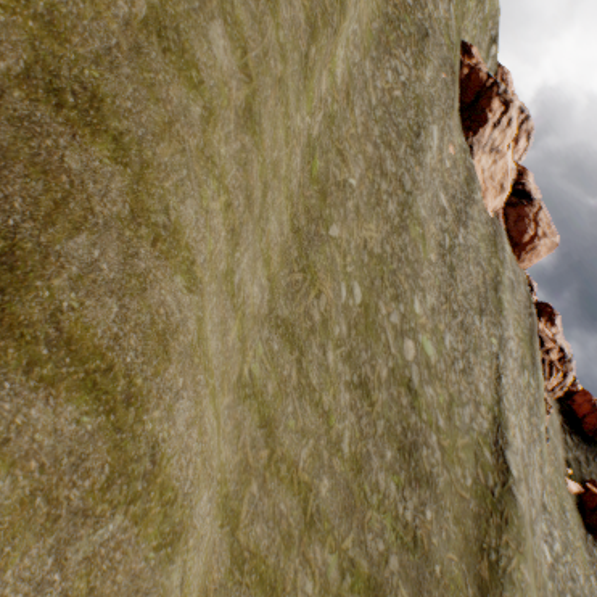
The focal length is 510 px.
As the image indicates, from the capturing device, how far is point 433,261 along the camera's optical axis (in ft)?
114

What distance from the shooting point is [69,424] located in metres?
8.34

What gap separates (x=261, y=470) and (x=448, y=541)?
14628mm

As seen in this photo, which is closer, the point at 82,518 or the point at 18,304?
the point at 18,304

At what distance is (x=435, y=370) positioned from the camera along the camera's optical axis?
31142 mm

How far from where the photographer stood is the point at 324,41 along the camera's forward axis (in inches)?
807

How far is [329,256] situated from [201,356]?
1236 cm

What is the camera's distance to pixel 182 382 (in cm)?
1047

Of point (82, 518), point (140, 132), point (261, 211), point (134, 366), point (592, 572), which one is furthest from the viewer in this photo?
point (592, 572)

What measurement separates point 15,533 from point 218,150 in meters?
9.05

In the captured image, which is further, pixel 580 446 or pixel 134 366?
pixel 580 446

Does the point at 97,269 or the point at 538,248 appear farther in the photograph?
the point at 538,248

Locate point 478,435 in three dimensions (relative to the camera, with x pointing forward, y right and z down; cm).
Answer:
(3386, 1141, 841)

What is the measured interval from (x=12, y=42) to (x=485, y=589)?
31.0m

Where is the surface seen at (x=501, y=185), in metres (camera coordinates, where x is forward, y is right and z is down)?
(52.86, 21.30, -12.01)

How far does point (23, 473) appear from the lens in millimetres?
7710

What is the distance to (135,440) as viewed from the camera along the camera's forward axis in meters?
9.35

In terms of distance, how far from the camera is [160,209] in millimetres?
10464

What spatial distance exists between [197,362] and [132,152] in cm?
454

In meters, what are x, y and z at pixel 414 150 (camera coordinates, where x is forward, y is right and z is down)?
(33.46, 7.77, -10.02)

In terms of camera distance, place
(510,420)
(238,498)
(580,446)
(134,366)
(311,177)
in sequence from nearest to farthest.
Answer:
1. (134,366)
2. (238,498)
3. (311,177)
4. (510,420)
5. (580,446)

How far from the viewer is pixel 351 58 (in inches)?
1023

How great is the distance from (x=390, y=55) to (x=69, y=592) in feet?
109
